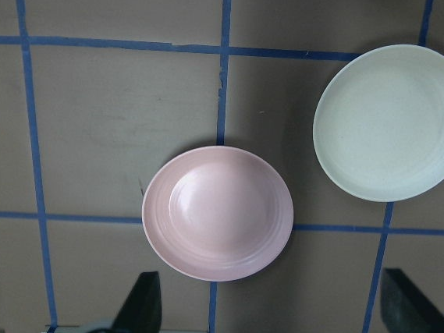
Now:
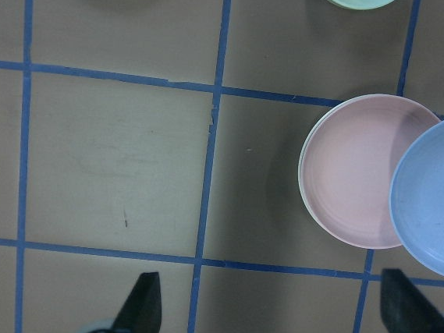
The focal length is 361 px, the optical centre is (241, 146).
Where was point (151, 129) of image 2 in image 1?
[159, 97]
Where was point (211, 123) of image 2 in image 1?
[220, 87]
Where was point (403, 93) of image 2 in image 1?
[425, 41]
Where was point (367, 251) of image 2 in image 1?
[387, 204]
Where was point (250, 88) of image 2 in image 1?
[259, 46]
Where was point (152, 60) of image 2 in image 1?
[153, 23]
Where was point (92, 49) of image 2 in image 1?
[88, 15]
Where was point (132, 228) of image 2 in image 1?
[149, 196]
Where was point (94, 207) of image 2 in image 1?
[110, 178]
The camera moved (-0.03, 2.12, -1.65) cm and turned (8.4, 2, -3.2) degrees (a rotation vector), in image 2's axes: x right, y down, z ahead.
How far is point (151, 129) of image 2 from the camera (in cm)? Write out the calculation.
In image 1: (159, 97)
Lens distortion: small
Without the rotation = (159, 97) rotated by (-8.4, -2, 3.2) degrees = (148, 145)
Shift in y = 145 − 129 = 16 px
Pixels from centre = 145 − 146 = -1 px
Depth = (focal length × move down − pixels from centre × move ahead) ÷ shift = (361 × 2.12 − (-1) × (-1.65)) ÷ 16 = (765.32 − 1.65) ÷ 16 = 763.67 ÷ 16 = 47.7 cm
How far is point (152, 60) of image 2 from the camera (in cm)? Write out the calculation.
In image 1: (153, 23)
Lens distortion: small
Without the rotation = (153, 23) rotated by (-8.4, -2, 3.2) degrees = (149, 74)
Shift in y = 74 − 60 = 14 px
Pixels from centre = 74 − 146 = -72 px
Depth = (focal length × move down − pixels from centre × move ahead) ÷ shift = (361 × 2.12 − (-72) × (-1.65)) ÷ 14 = (765.32 − 118.8) ÷ 14 = 646.52 ÷ 14 = 46.2 cm
